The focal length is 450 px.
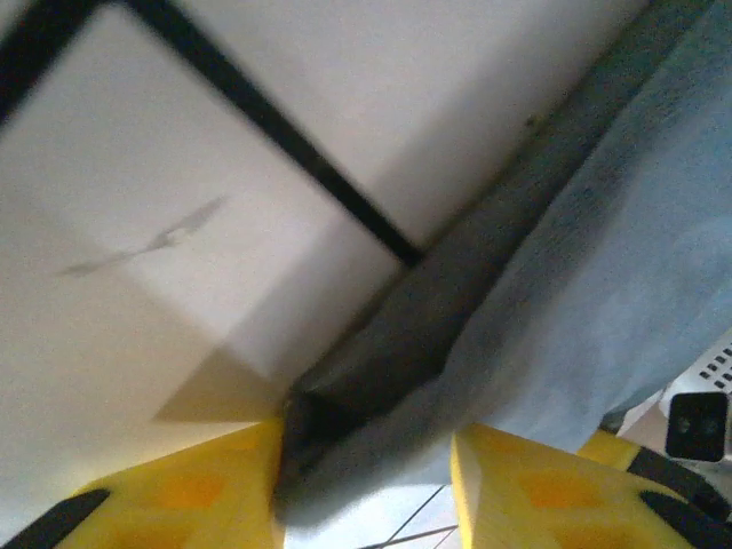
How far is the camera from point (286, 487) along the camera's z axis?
3.24 inches

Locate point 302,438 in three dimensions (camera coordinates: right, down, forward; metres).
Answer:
(-0.012, 0.031, 0.087)

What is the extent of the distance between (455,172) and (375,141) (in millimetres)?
20

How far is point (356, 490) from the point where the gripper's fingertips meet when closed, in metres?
0.012

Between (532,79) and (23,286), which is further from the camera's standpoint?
(532,79)

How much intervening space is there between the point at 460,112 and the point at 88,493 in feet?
0.253

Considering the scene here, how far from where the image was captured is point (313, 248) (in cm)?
6.8

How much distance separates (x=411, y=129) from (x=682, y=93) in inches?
1.99

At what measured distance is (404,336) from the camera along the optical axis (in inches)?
3.39

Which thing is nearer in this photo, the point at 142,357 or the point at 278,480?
the point at 142,357

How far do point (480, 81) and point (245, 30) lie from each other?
0.037 metres

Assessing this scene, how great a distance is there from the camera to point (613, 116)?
79 millimetres

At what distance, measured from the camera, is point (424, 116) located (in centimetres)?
6.5

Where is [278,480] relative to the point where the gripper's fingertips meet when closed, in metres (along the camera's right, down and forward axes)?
(-0.017, 0.003, -0.012)

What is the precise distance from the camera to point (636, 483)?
6.6 centimetres

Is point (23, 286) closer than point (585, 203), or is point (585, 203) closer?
point (23, 286)

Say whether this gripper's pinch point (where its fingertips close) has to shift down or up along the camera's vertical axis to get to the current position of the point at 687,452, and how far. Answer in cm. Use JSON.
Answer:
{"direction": "down", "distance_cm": 7.0}

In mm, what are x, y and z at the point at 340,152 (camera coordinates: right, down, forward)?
(-3, -17, 60)

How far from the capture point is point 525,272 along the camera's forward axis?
0.084 m

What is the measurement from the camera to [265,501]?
7.3 centimetres

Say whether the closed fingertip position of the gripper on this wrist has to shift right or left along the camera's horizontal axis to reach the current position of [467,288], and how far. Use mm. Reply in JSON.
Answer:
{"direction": "right", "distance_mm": 18}

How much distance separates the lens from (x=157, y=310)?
0.193 ft

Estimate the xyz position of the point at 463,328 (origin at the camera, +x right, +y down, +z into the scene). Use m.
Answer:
(0.019, 0.010, 0.087)

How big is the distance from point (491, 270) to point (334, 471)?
4.7cm

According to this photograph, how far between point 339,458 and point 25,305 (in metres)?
0.058
